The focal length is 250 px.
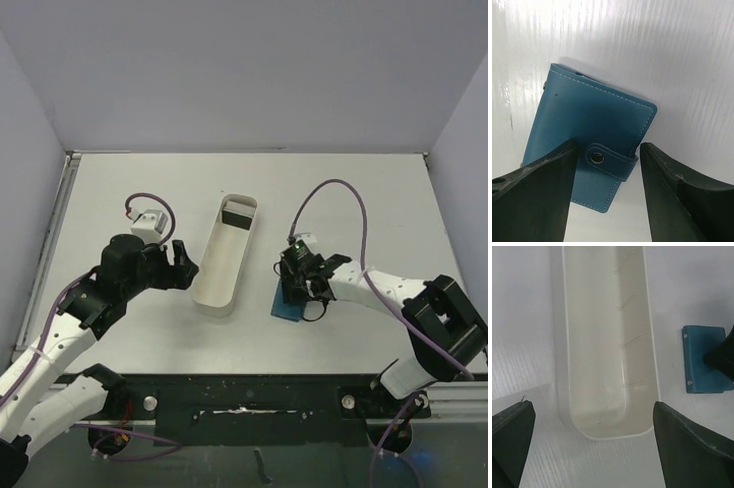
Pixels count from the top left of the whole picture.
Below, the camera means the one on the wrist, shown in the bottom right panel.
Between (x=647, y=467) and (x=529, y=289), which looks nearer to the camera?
(x=529, y=289)

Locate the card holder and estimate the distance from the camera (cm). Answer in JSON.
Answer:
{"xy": [703, 358], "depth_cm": 38.7}

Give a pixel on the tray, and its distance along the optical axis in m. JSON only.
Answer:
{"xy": [557, 349], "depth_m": 0.306}

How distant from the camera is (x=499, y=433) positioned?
96 millimetres

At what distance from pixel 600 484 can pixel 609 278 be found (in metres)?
0.283

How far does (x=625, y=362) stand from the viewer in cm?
35.0

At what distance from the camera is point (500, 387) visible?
288mm

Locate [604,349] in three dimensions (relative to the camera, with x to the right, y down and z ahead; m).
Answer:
(-0.013, -0.024, 0.347)

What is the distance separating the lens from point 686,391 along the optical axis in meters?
0.390

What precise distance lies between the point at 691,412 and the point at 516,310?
28.9cm

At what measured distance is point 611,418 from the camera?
336mm

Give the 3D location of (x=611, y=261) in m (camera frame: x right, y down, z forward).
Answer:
(-0.002, -0.154, 0.371)

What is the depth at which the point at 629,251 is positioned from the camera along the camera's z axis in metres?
0.338

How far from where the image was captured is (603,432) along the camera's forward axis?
291 mm

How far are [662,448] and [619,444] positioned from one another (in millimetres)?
224

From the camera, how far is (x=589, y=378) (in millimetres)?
333

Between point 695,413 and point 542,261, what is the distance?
310 mm

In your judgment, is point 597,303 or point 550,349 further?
point 597,303

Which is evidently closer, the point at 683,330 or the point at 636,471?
the point at 636,471
